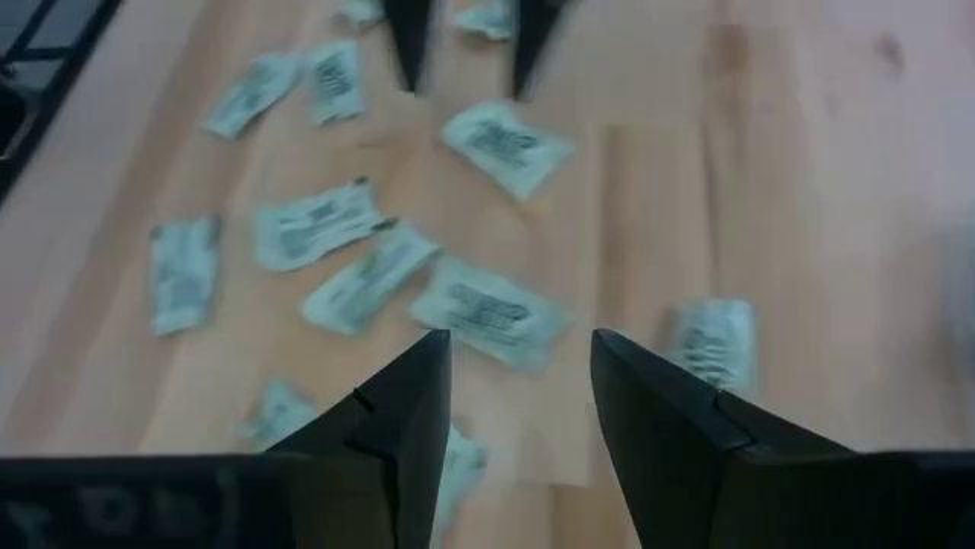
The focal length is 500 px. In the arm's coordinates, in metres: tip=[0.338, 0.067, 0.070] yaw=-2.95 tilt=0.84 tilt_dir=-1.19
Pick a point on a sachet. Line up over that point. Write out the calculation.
Sachet: pixel (489, 313)
Spot straight below the gripper: (558, 420)
Gap right in the image ≈ -0.024 m
Gap up in the image ≈ 0.040 m
Image right, in the arm's axes = (cos(yaw), sin(yaw)) = (cos(-2.95), sin(-2.95)) = (-0.982, -0.190)
Image up, in the arm's axes = (-sin(yaw), cos(yaw)) = (0.190, -0.982)
Move = gap right × image right + gap up × image up = -0.024 × (-0.982, -0.190) + 0.040 × (0.190, -0.982) = (0.031, -0.035) m
Target = tip + move = (0.338, 0.067) + (0.031, -0.035) = (0.369, 0.032) m
Length of the move = √(0.031² + (-0.035)²) = 0.047 m
Lined up before the move (within 0.02 m)? 0.047 ≥ 0.02, so no
